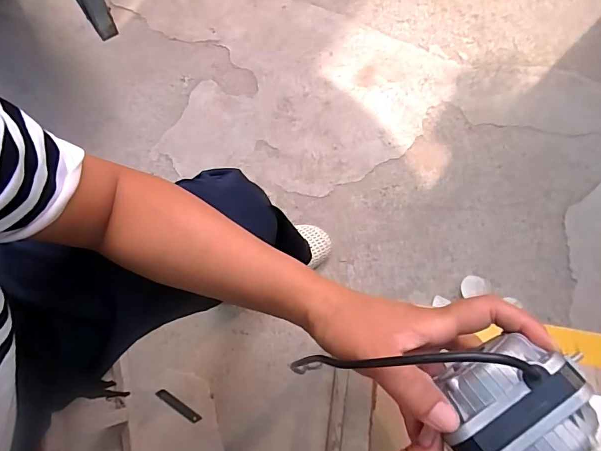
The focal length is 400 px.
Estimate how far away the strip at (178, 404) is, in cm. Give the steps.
Edges: (158, 390), (199, 421)
Real span: about 10.0 cm
Apparent span = sqrt((199 - 158)^2 + (421 - 390)^2) = 51 px
Depth = focal length * real span / apparent span = 400 * 10.0 / 51 = 78.4 cm
